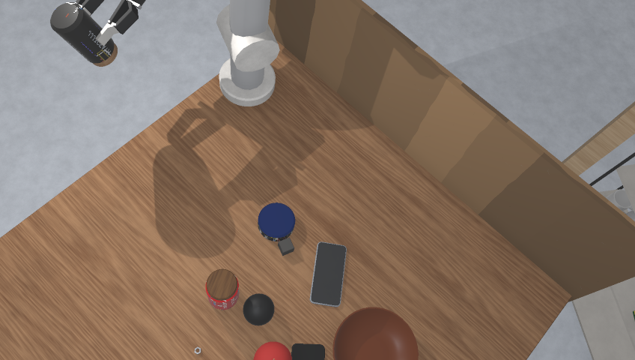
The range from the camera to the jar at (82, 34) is 1.00 meters.
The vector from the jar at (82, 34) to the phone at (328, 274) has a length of 0.70 meters.
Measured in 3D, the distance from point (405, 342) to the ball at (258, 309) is 0.33 meters.
